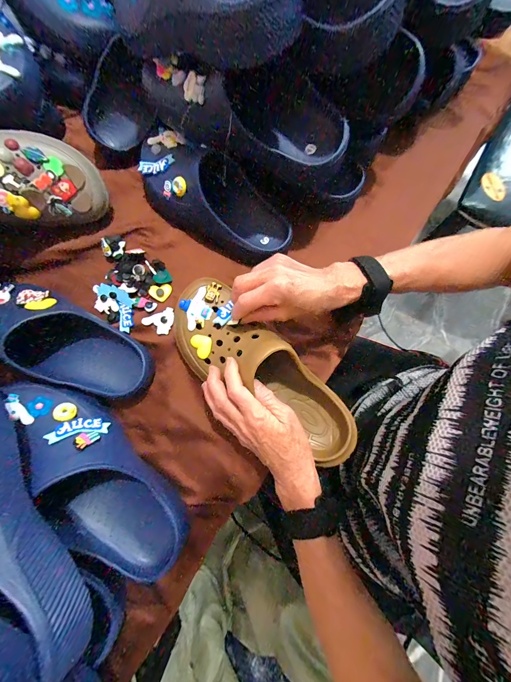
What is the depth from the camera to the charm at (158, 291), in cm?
41.5
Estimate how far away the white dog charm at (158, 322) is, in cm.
40.4
